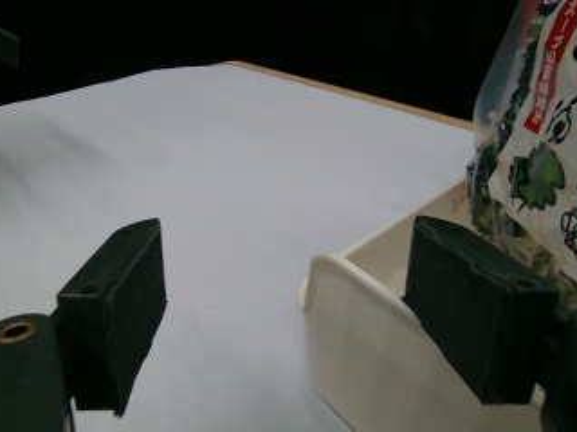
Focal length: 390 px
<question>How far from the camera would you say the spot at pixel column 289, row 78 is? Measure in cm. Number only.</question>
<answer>65.3</answer>
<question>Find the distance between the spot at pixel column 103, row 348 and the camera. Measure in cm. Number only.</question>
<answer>6.4</answer>
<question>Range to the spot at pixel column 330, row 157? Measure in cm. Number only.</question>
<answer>37.9</answer>
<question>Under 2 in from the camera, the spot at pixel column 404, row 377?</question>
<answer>No.</answer>
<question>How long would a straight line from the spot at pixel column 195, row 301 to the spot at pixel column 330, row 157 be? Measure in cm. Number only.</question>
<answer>20.8</answer>
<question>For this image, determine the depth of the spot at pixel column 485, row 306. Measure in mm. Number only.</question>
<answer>72</answer>
